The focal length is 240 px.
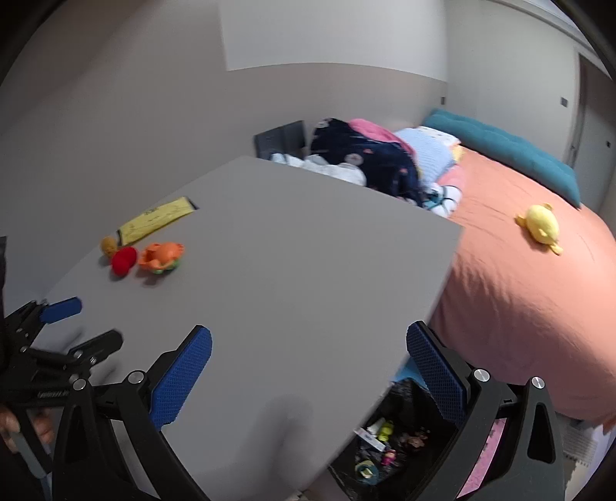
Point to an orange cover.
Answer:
[520, 289]

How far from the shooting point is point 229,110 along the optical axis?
43.5 cm

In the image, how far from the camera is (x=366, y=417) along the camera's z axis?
14.4cm

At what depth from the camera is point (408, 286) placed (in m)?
0.224

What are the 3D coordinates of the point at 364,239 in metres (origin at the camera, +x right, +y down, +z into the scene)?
(0.067, -0.024, 0.278)

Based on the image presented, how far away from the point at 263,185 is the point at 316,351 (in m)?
0.306

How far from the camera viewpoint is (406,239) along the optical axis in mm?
273

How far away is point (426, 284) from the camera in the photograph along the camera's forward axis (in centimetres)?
22.3

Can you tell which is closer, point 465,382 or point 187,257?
point 465,382

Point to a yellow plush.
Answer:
(541, 227)

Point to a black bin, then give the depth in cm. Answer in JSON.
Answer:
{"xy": [393, 439], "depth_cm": 61.5}

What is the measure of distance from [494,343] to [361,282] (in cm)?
74.1

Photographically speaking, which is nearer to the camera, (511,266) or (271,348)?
(271,348)

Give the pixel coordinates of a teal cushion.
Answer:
[501,150]

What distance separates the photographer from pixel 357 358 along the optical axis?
0.178 metres

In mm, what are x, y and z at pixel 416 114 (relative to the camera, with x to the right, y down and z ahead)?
(735, -984, 1272)

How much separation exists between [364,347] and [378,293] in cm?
5.9

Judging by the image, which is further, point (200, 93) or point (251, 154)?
point (251, 154)

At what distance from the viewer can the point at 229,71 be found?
37.7 cm

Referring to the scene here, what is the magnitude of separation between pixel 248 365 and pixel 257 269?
0.109 meters

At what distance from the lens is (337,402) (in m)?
0.154
